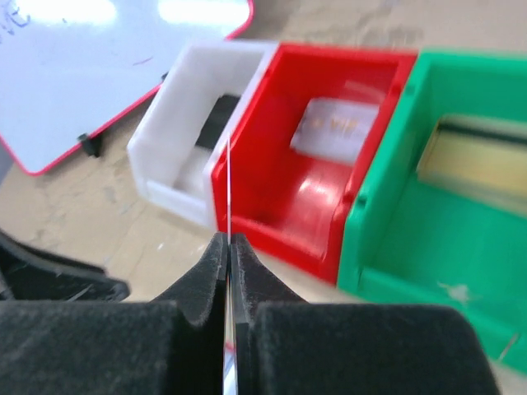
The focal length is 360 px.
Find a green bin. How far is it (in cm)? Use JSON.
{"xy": [440, 250], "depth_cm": 27.0}
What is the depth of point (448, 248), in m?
0.268
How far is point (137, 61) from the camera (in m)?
0.456
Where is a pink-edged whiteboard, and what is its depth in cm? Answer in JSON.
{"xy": [55, 62], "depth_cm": 47.7}
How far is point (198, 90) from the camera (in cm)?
40.8
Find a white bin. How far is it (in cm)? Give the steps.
Pixel: (220, 67)
Endpoints: (164, 208), (220, 41)
Span in pixels = √((220 − 164)² + (208 − 41)²) = 176 px
Actual span ≈ 18.2 cm
Distance from the camera = focal length × actual span ÷ span in pixels = 360 × 18.2 ÷ 176 = 37.2 cm
